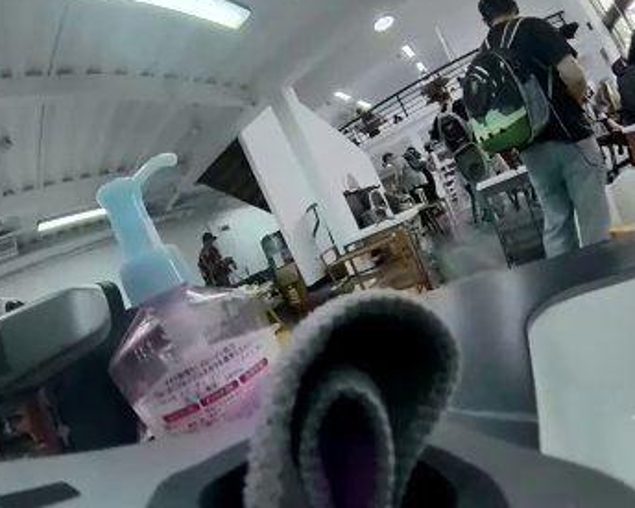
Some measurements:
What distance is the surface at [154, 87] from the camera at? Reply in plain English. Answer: Roughly 2.24 m from the viewpoint.
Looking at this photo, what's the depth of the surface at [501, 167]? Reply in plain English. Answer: Maybe 2.82 m.
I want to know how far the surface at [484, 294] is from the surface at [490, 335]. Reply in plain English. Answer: They're about 0.10 m apart.
